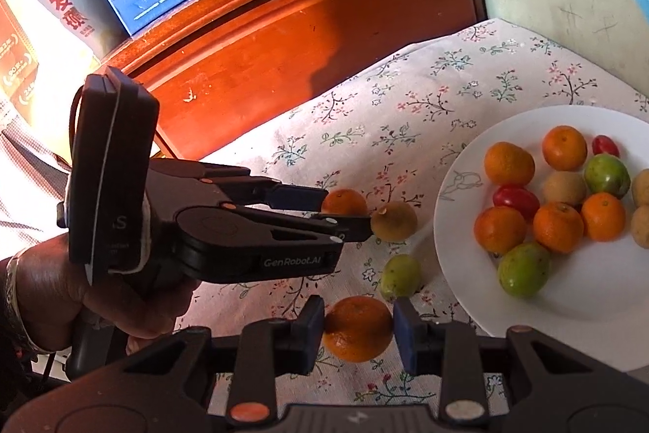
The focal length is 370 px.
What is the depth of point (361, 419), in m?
0.055
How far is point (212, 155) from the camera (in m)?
0.416
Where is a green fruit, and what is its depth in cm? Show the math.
Position in the image: (401, 277)
Endpoints: (379, 280), (422, 272)
Apparent span = sqrt((422 - 379)**2 + (280 - 272)**2) = 44 px
Physical span ~ 2.6 cm
Depth = focal length * physical span / apparent span = 370 * 2.6 / 44 = 21.9 cm
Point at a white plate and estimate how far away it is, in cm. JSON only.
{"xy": [607, 306], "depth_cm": 16.2}
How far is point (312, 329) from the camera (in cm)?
10.6
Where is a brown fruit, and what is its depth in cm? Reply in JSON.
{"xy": [394, 220], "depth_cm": 23.6}
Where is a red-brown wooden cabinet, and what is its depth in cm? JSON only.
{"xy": [313, 21], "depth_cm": 36.2}
